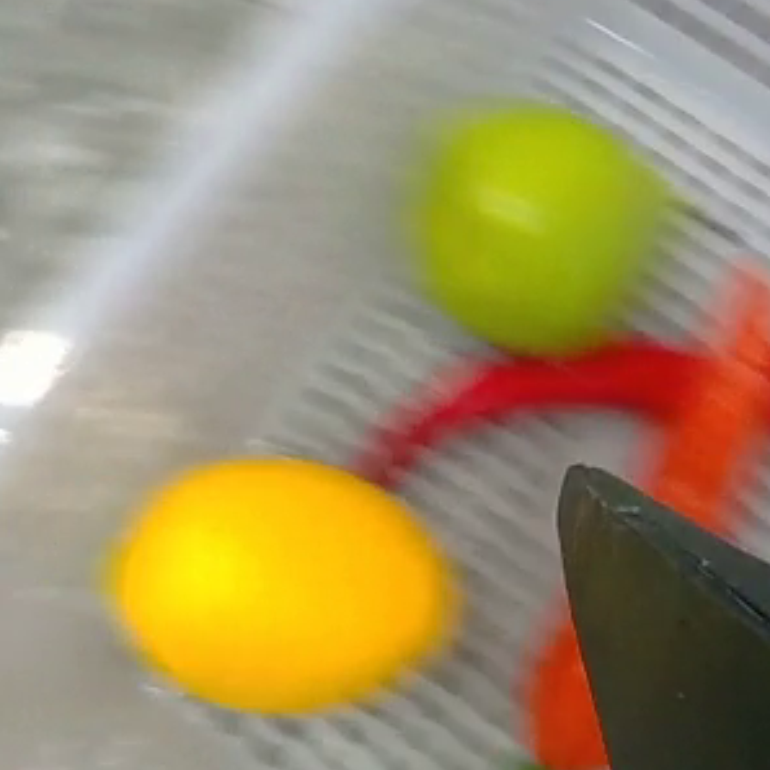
Which side of the yellow fruit at [277, 585], right or left from the camera's view, can a gripper come in from sideways with no risk of bumping the red chili at [629, 373]?
=> left
Tap the red chili at [629, 373] on its side farthest from the yellow fruit at [277, 585]. Does it scoot right or left as the camera sees it?
=> left
After turning the picture upside down, would the red chili at [629, 373] end up nearer the top edge than the yellow fruit at [277, 585]?
=> no
